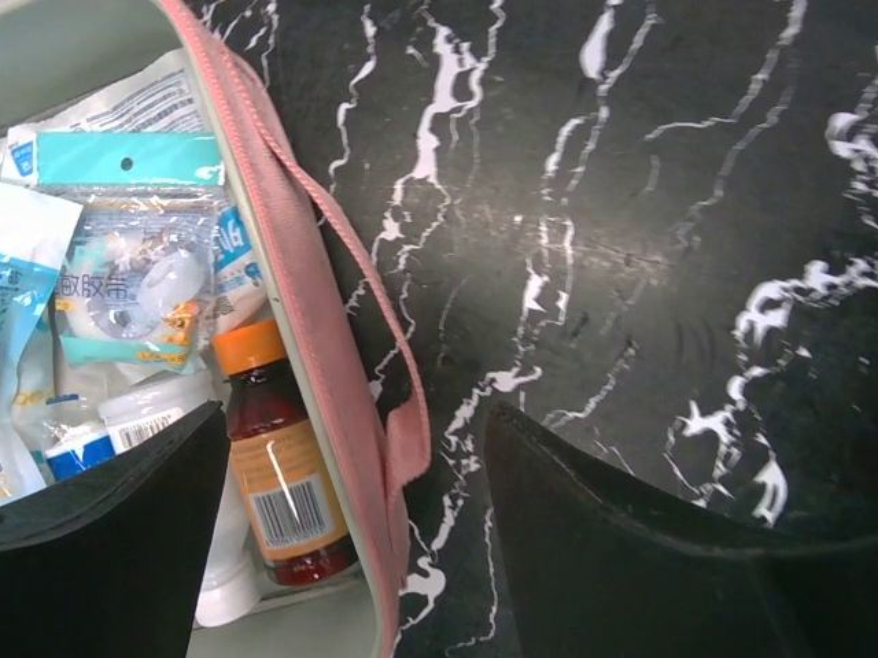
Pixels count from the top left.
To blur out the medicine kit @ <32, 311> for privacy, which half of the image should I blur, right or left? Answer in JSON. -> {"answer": "left"}
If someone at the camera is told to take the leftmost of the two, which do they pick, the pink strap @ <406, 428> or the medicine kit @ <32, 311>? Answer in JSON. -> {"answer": "the medicine kit"}
